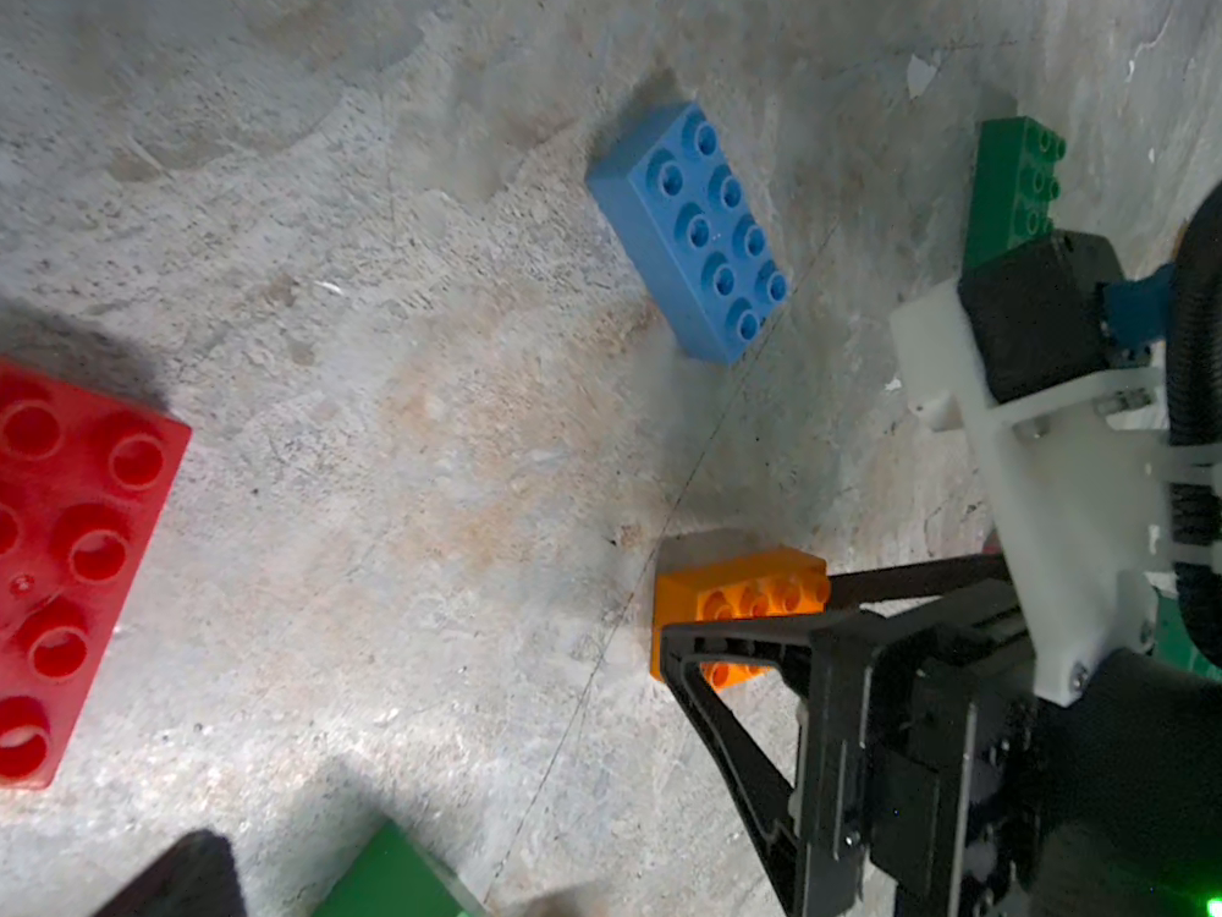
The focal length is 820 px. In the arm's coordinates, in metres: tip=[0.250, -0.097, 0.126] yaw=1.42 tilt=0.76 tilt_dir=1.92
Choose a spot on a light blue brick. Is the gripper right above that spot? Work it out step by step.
Light blue brick: pixel (670, 197)
Going straight down, the gripper lands at: (298, 576)
Offset right in the image ≈ 0.090 m
Offset up in the image ≈ 0.081 m
Image right, in the arm's axes = (cos(yaw), sin(yaw)) = (cos(1.42), sin(1.42)) = (0.150, 0.989)
Image up, in the arm's axes = (-sin(yaw), cos(yaw)) = (-0.989, 0.150)
Move = offset right * image right + offset up * image up = 0.090 * (0.150, 0.989) + 0.081 * (-0.989, 0.150) = (-0.067, 0.101) m
New position = tip + move = (0.250, -0.097) + (-0.067, 0.101) = (0.183, 0.004) m
Length of the move = sqrt((-0.067)^2 + 0.101^2) = 0.121 m
Lined up (within 0.02 m)? 0.121 >= 0.02, so no
